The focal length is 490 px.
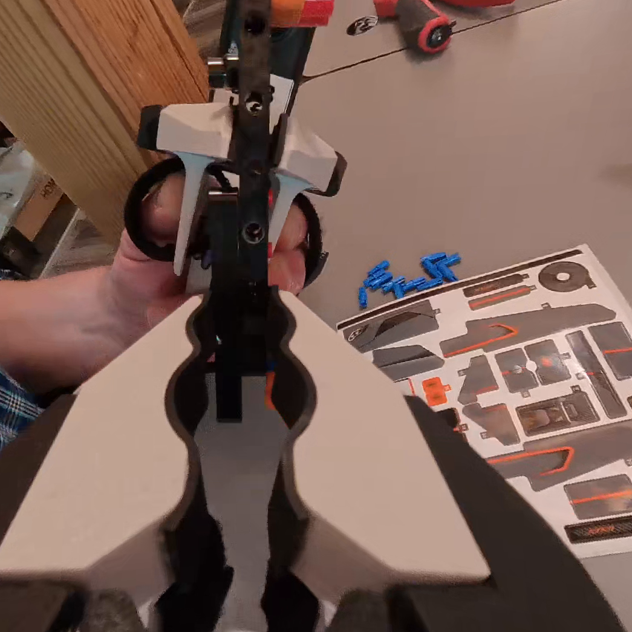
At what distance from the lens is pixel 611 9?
0.434m

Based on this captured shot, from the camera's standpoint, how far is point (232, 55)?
0.126 meters

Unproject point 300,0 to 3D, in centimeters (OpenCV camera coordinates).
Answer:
(-0.5, -7.3, 11.9)

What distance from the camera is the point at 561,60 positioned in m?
0.419

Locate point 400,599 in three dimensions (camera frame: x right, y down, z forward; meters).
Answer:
(0.010, 0.036, 0.062)

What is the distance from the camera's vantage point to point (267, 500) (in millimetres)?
278

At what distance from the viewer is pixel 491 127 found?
15.80 inches

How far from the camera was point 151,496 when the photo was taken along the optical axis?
68 mm

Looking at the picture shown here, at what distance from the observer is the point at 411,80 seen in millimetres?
473

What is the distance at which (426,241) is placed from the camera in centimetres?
35.5

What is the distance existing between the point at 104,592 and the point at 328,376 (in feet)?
0.186

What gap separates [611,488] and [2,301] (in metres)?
0.373

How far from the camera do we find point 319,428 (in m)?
0.086

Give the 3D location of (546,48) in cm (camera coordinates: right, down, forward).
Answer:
(17.4, -20.9, 43.4)
